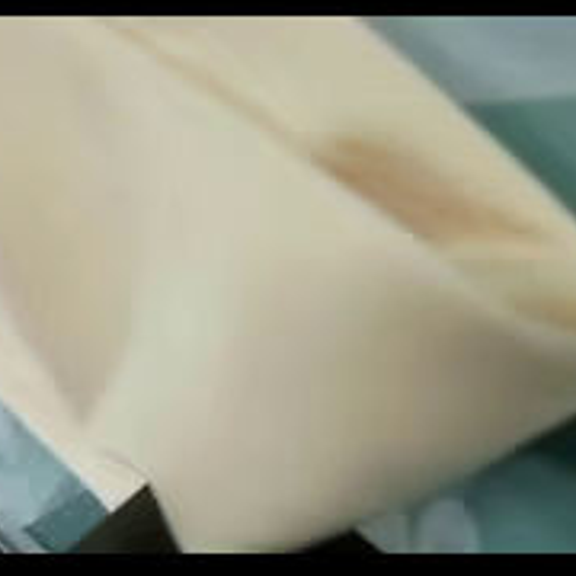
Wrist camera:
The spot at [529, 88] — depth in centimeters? 10.4 centimeters
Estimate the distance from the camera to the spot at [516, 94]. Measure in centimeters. 10.6 centimeters
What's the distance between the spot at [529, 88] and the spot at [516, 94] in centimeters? 0.2 centimeters
